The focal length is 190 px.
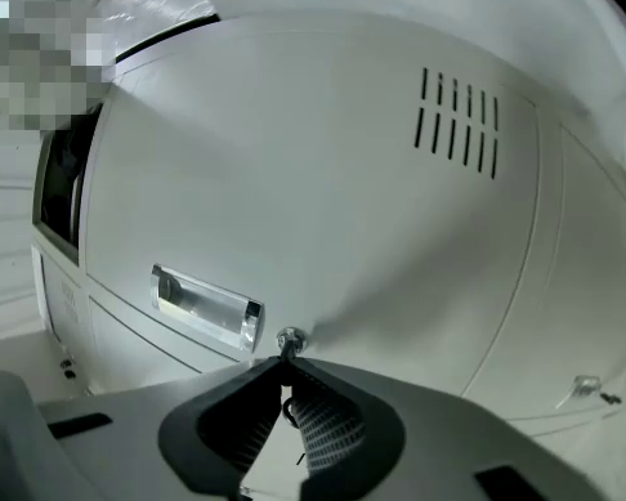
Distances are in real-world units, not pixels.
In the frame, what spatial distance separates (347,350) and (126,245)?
0.703ft

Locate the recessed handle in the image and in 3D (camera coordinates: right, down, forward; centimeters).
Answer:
[208,307], at (-7.9, 4.2, 13.1)

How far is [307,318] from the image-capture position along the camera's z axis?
122mm

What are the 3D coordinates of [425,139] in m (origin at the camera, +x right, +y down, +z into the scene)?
(0.070, -0.068, 0.106)

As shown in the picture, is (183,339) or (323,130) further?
(183,339)

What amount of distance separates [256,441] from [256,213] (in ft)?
0.427

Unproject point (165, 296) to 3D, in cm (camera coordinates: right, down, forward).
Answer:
(-12.5, 3.8, 13.6)

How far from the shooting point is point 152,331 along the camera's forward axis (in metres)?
0.142

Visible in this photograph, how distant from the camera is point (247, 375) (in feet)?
0.253

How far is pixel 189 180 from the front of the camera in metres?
0.125

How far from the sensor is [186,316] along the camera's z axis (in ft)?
0.440

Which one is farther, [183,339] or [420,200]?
[183,339]

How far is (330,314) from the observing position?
0.120 m

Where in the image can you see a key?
[286,344]

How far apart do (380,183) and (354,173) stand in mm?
16

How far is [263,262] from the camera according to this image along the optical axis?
123 mm

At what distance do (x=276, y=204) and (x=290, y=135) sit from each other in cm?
4.5

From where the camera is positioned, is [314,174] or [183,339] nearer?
[314,174]

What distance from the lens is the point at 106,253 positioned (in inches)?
5.68
